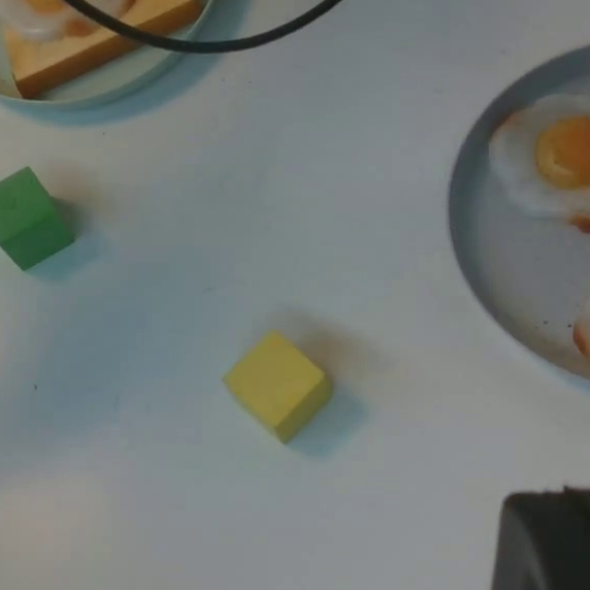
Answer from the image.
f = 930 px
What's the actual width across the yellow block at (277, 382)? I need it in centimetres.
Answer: about 4.5 cm
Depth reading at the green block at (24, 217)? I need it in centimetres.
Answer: about 48.5 cm
